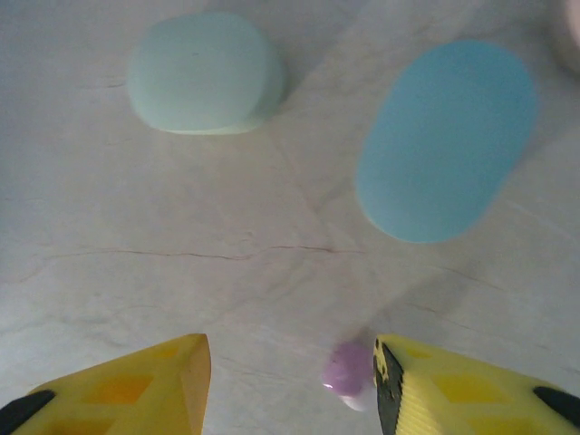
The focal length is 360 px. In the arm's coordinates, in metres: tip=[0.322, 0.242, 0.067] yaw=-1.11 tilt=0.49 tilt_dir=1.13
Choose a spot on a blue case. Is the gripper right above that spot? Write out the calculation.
Blue case: pixel (444, 137)
Where the gripper would land: (333, 294)
Error right in the picture ≈ 0.038 m
Error up in the picture ≈ 0.057 m
Picture right, in the arm's axes = (cos(yaw), sin(yaw)) = (cos(-1.11), sin(-1.11)) = (0.445, -0.896)
Picture up, in the arm's axes = (-sin(yaw), cos(yaw)) = (0.896, 0.445)
Move = error right · picture right + error up · picture up = 0.038 · (0.445, -0.896) + 0.057 · (0.896, 0.445) = (0.068, -0.009) m
Target = tip + move = (0.322, 0.242) + (0.068, -0.009) = (0.390, 0.233) m
Length of the move = √(0.068² + (-0.009)²) = 0.069 m
Lined up (within 0.02 m)? 0.069 ≥ 0.02, so no
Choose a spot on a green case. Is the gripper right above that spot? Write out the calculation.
Green case: pixel (204, 72)
Where the gripper would land: (333, 294)
Error right in the picture ≈ -0.039 m
Error up in the picture ≈ 0.084 m
Picture right, in the arm's axes = (cos(yaw), sin(yaw)) = (cos(-1.11), sin(-1.11)) = (0.445, -0.896)
Picture up, in the arm's axes = (-sin(yaw), cos(yaw)) = (0.896, 0.445)
Move = error right · picture right + error up · picture up = -0.039 · (0.445, -0.896) + 0.084 · (0.896, 0.445) = (0.058, 0.072) m
Target = tip + move = (0.322, 0.242) + (0.058, 0.072) = (0.380, 0.314) m
Length of the move = √(0.058² + 0.072²) = 0.092 m
Lined up (within 0.02 m)? 0.092 ≥ 0.02, so no
